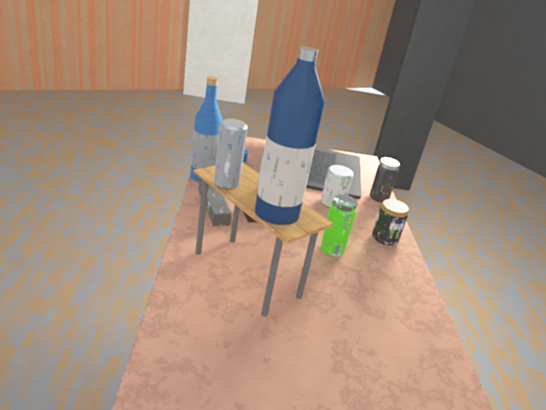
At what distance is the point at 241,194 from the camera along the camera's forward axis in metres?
0.959

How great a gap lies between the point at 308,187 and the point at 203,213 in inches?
20.03

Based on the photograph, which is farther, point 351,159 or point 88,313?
point 88,313

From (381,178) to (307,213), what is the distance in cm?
57.2

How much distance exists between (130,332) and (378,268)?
4.074 ft

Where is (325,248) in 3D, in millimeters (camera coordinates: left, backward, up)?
(-130, -1177, -109)

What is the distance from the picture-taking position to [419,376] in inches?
35.01

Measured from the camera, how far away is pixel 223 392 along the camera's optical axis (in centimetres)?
79.2

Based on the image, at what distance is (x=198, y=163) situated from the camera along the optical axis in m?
1.373

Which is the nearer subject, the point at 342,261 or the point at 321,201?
the point at 342,261

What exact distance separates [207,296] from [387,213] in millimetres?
521

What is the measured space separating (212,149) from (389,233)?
1.781 feet

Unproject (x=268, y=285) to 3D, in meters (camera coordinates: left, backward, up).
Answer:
(0.009, -0.923, -0.156)

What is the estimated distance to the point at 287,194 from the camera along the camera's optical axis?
850 mm

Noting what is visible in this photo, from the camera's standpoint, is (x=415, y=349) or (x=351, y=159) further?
(x=351, y=159)

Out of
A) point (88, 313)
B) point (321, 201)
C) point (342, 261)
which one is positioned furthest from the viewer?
point (88, 313)

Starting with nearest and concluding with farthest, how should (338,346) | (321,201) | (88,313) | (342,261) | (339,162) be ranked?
(338,346), (342,261), (321,201), (339,162), (88,313)

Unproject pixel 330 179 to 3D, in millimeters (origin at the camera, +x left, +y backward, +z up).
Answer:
(-164, -1358, 72)

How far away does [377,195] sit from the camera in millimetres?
1463

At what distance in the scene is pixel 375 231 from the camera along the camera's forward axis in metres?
1.268

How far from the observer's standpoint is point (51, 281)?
2.178 m

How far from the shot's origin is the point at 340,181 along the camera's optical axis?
52.97 inches

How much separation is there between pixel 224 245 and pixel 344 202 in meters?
0.304
